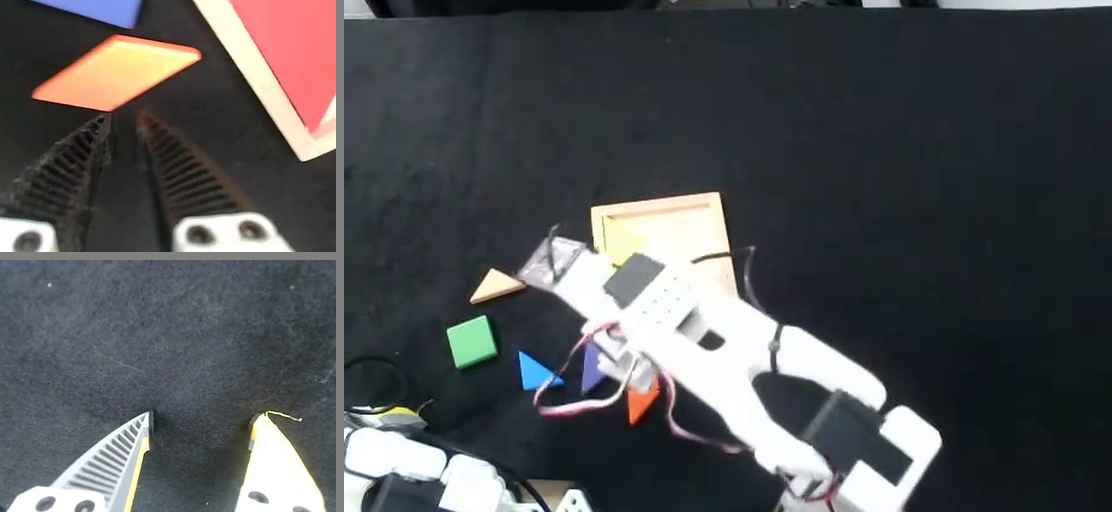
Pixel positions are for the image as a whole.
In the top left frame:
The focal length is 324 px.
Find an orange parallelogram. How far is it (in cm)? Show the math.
Pixel: (116, 71)
Edges: (99, 44), (130, 99)
Apparent size = √((130 − 99)² + (99 − 44)²) = 63 px
Actual size ≈ 2.9 cm
Distance = focal length × actual size ÷ apparent size = 324 × 2.9 ÷ 63 = 14.9 cm
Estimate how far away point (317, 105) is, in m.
0.146
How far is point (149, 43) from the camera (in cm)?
13.6
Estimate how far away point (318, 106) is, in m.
0.147
